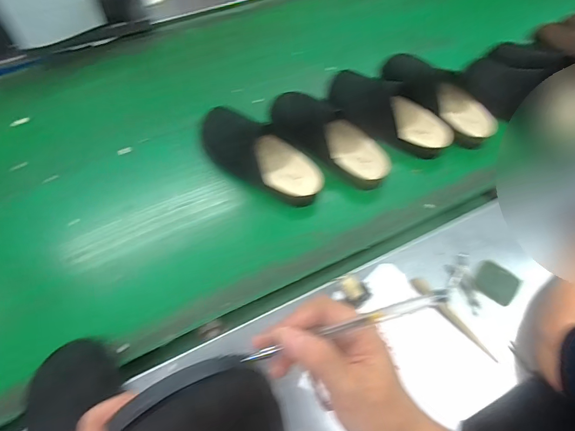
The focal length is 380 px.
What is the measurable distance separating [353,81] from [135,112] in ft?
1.48

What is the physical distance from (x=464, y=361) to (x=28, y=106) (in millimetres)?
951

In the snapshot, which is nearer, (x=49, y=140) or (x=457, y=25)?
(x=49, y=140)

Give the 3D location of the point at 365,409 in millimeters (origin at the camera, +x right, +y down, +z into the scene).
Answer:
(47, 117, 226)

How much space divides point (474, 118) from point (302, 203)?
15.07 inches

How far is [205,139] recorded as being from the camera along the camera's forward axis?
734 mm

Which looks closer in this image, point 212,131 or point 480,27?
point 212,131

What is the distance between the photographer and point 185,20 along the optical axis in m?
0.95

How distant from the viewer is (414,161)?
28.20 inches

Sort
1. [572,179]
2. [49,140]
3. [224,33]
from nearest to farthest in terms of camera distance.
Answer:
[572,179], [49,140], [224,33]

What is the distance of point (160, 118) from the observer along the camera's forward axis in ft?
2.56

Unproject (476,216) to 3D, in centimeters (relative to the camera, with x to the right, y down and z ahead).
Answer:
(32.0, 0.2, 63.7)

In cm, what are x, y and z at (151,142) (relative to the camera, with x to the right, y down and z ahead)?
(-27.3, -14.6, 75.3)

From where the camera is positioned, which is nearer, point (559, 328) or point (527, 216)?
point (559, 328)

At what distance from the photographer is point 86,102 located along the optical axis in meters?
0.79

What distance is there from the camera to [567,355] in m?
0.49

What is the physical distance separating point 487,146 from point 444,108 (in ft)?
0.37

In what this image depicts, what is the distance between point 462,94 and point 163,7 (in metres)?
0.76

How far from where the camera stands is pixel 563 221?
69.5 cm

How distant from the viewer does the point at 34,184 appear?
2.306ft

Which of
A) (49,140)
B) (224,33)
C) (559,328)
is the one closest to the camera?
(559,328)

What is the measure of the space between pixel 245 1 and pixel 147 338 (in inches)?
34.59

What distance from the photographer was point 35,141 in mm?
754
